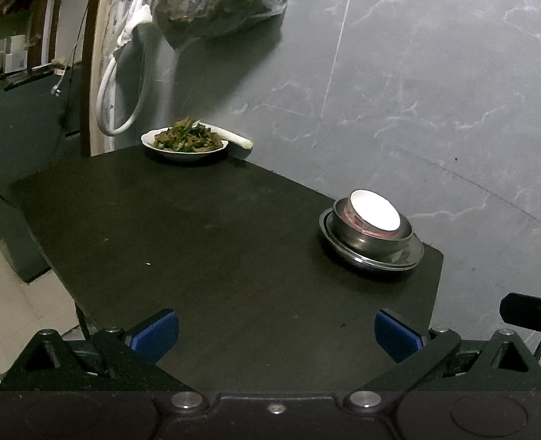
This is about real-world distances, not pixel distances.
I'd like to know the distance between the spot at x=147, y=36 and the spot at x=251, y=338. approx. 878 millimetres
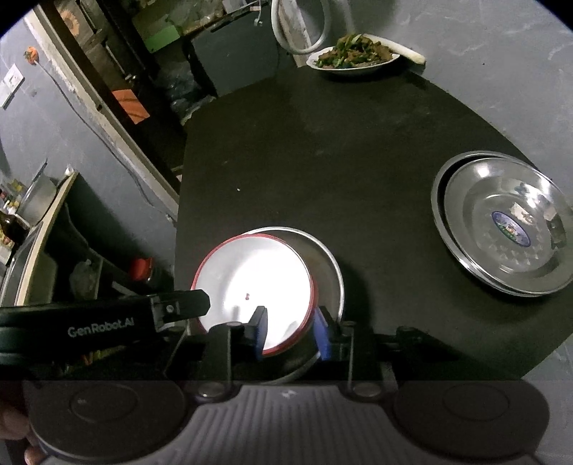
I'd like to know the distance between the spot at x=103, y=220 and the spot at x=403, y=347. approx. 1322 millimetres
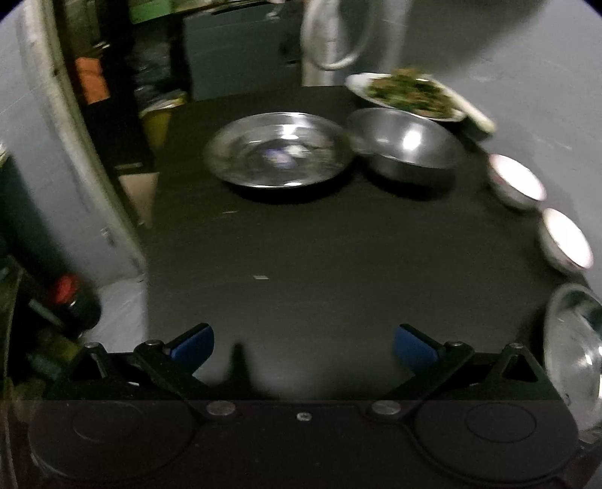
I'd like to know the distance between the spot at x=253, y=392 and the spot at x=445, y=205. approx. 264 millimetres
